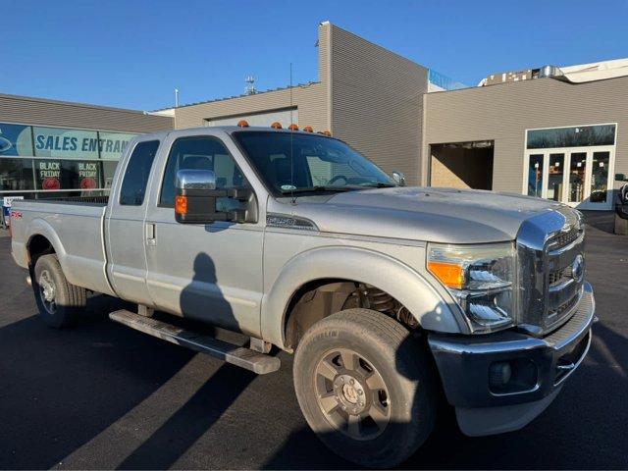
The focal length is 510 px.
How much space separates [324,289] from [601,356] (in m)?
3.03

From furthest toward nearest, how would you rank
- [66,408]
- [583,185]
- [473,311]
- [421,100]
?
[421,100]
[583,185]
[66,408]
[473,311]

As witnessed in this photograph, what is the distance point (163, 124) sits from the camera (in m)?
23.8

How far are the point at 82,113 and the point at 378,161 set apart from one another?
11950mm

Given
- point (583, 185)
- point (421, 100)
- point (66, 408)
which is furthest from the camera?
point (421, 100)

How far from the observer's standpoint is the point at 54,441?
10.7 ft

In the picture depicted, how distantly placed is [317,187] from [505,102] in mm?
19689

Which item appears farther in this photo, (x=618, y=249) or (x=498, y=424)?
(x=618, y=249)

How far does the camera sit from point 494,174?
21.6 m

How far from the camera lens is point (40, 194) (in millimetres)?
18781

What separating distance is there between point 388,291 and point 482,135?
20833 mm

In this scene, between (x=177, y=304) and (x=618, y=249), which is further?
(x=618, y=249)

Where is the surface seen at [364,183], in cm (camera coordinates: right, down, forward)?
(40, -41, 399)

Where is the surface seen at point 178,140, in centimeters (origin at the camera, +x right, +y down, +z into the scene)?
(-112, -78, 419)

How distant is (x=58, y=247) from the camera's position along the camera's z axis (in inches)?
209

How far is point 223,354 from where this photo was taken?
3473 mm

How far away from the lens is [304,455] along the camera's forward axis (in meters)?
3.08

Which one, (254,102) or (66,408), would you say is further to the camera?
(254,102)

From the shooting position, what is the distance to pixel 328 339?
116 inches

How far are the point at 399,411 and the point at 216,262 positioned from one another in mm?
1666

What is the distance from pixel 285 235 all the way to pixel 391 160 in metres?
19.6

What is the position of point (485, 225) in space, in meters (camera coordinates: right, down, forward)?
(0.90, -0.05, 2.68)

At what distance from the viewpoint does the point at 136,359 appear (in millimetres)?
4684
